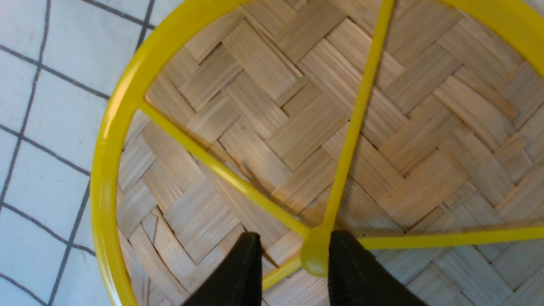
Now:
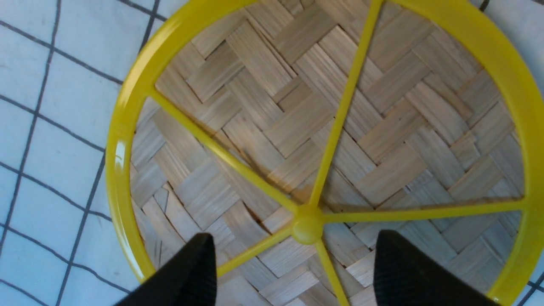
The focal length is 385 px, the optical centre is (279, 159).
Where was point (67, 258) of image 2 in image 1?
[46, 301]
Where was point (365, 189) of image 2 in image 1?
[390, 207]
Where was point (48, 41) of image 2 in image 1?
[36, 57]
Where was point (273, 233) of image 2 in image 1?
[279, 266]
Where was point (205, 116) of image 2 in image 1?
[199, 127]
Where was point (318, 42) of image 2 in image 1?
[326, 37]
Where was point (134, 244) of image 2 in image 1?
[119, 283]
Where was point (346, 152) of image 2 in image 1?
[366, 162]
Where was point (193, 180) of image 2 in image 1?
[185, 203]
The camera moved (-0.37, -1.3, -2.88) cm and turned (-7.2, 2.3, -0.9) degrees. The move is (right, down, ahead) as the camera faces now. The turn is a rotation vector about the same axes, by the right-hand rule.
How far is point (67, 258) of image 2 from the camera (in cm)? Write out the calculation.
Same point in image 1: (46, 301)
Lens distortion: small
Corrected for the turn = (46, 301) rotated by (7.2, -2.3, 0.9) degrees = (32, 247)
Shift in x = 32 - 67 = -35 px
Pixels from centre = 32 - 279 = -247 px
Depth = (focal length · move right - pixels from centre · move ahead) / shift = (385 · (-0.37) - (-247) · (-2.88)) / (-35) = (-142.45 - 711.36) / (-35) = -853.81 / (-35) = 24.4 cm
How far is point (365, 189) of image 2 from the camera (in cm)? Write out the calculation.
Same point in image 1: (390, 207)
Lens distortion: small
Corrected for the turn = (390, 207) rotated by (7.2, -2.3, 0.9) degrees = (372, 160)
Shift in y = 160 - 189 = -29 px
Pixels from centre = 160 - 159 = 1 px
Depth = (focal length · move down - pixels from centre · move ahead) / shift = (385 · (-1.3) - 1 · (-2.88)) / (-29) = (-500.5 - (-2.88)) / (-29) = -497.62 / (-29) = 17.2 cm
